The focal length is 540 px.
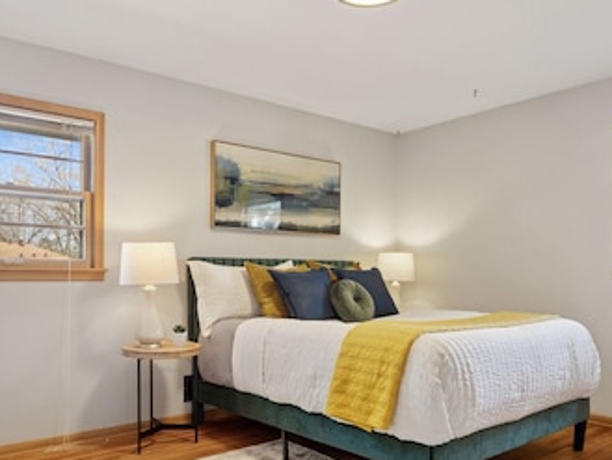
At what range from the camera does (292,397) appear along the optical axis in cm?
294

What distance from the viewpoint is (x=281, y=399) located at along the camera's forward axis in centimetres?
303

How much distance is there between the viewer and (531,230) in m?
4.41

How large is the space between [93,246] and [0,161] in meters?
0.75

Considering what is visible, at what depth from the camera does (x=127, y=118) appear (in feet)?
12.6

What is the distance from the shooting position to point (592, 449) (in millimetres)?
3326

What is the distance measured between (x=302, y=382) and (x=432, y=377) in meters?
0.86

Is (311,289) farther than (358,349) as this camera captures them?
Yes

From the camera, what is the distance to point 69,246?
3.57 meters

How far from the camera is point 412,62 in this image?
3.76 meters

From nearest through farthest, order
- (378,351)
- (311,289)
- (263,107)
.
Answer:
(378,351)
(311,289)
(263,107)

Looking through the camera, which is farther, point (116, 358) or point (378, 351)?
point (116, 358)

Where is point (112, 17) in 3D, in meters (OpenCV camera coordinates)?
(-1.09, -1.19, 3.14)

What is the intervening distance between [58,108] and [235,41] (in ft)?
4.01

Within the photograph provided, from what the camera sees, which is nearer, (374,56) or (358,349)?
(358,349)

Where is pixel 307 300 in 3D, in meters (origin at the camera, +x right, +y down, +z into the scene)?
(0.01, 0.48, 3.58)

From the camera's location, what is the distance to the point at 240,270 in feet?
13.2

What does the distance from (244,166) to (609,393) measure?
328 centimetres

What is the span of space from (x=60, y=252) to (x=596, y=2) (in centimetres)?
347

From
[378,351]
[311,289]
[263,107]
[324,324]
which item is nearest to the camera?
[378,351]

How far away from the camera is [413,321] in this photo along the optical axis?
119 inches

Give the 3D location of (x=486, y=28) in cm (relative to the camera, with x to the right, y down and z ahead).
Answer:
(106, -117, 324)

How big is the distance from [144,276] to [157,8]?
156 cm
